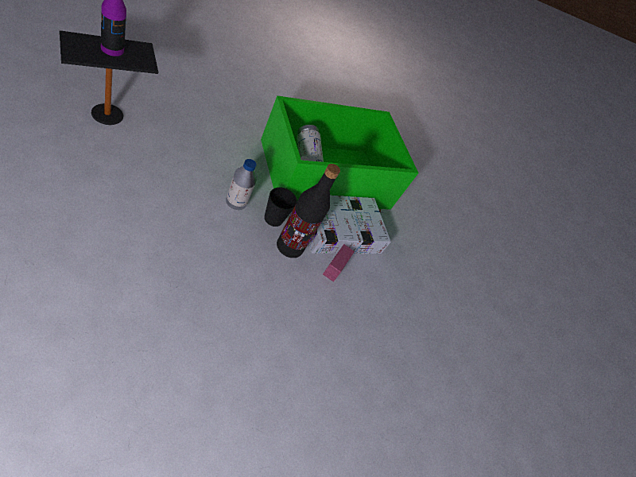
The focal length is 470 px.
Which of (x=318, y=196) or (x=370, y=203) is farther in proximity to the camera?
(x=370, y=203)

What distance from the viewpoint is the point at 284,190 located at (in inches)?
48.75

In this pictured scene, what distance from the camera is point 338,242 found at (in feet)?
4.077

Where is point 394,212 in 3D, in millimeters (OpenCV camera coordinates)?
(242, -81, 1476)

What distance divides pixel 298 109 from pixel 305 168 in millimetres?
252

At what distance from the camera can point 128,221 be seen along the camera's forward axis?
1108mm

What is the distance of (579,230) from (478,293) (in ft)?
2.289

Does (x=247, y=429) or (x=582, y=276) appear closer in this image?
(x=247, y=429)

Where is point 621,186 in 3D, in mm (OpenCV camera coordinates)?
(1400, -240, 2164)

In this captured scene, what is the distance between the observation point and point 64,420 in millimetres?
827

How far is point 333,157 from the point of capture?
151.9 centimetres

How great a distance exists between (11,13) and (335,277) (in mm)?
1222

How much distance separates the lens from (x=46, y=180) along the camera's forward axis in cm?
109.3

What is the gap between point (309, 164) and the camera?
120.3 cm

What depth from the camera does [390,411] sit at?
1.069 m

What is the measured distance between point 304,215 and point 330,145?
0.506 meters

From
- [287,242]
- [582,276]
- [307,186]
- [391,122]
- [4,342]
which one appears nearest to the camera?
[4,342]

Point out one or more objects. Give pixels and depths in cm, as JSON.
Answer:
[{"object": "box", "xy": [350, 227], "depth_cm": 127.9}, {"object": "bottle", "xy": [242, 185], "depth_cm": 117.6}, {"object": "cup", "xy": [281, 200], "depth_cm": 126.2}]
